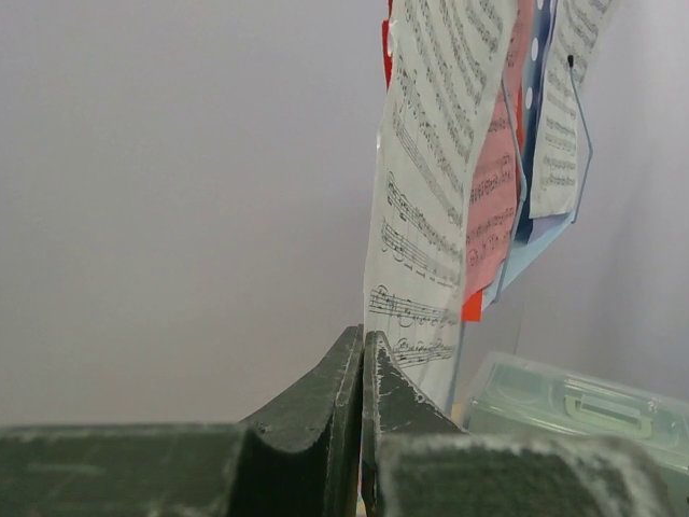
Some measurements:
### Estimate the distance from the camera to the spot at (628,161). Round it.
79 centimetres

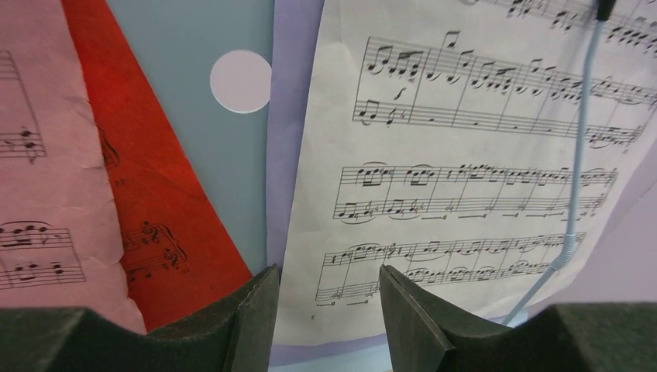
### Estimate the distance from the camera to the spot at (217,127). Round it.
11 centimetres

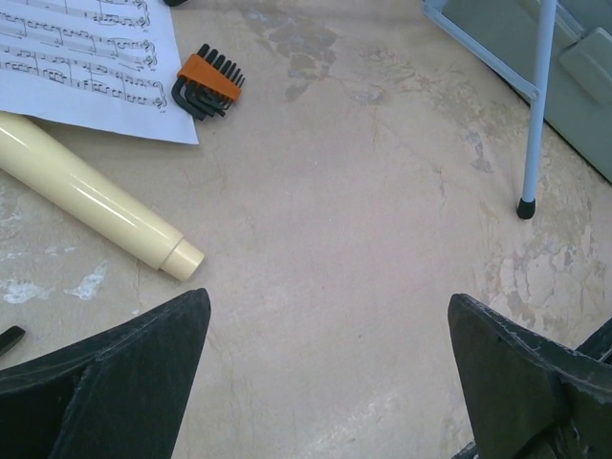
### Estimate the distance from the camera to the spot at (469,334). Round it.
12 centimetres

